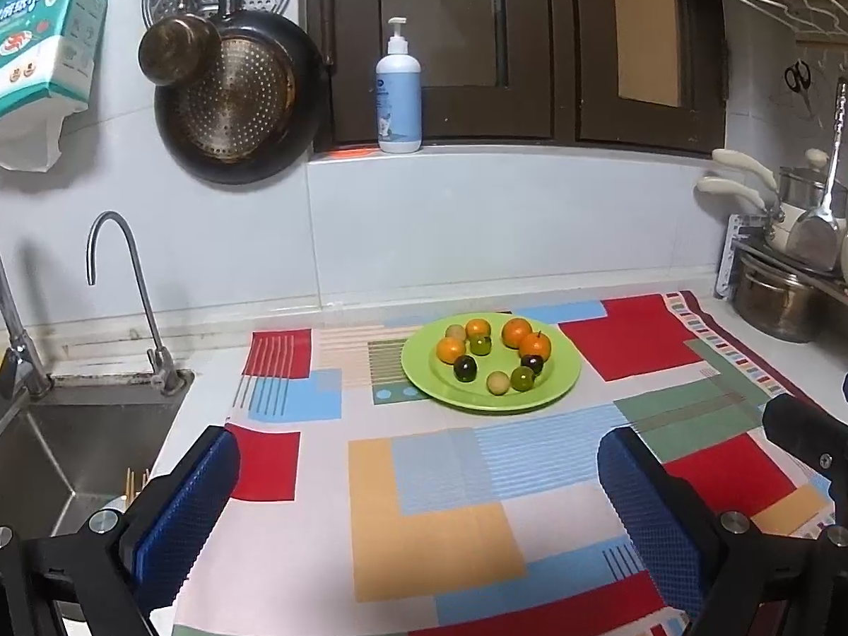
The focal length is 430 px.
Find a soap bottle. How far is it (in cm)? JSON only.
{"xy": [398, 71], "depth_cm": 49.0}
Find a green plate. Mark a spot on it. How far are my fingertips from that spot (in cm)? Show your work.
Where the fingertips would meet: at (418, 419), depth ≈ 13.1 cm
Green plate: at (433, 377), depth ≈ 49.1 cm
Forward = object depth - fingertip depth = 49.1 - 13.1 = 36.0 cm
Right of the fingertips ≈ 1.7 cm
Down from the fingertips ≈ 4.6 cm
Straight-line distance = √(forward² + right² + down²) = √(36.0² + 1.7² + 4.6²) = 36.3 cm
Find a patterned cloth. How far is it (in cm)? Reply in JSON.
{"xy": [414, 568], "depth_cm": 28.0}
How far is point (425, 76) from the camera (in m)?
0.569
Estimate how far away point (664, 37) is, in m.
0.568
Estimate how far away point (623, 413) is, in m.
0.427
